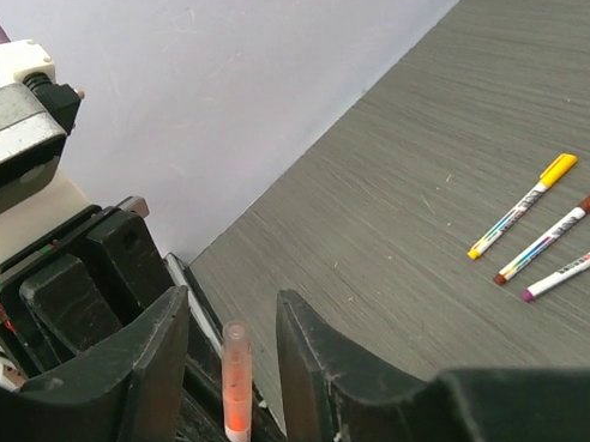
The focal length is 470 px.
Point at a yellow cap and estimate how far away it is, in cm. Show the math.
Position in the image: (565, 161)
Endpoints: (543, 183), (572, 154)
Span in pixels = √((572 − 543)² + (183 − 154)²) = 41 px
Real span ≈ 3.9 cm
Depth = focal length × real span / span in pixels = 470 × 3.9 / 41 = 44.7 cm
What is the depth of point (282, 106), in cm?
76.9
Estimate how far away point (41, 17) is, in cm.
58.8
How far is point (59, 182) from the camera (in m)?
0.190
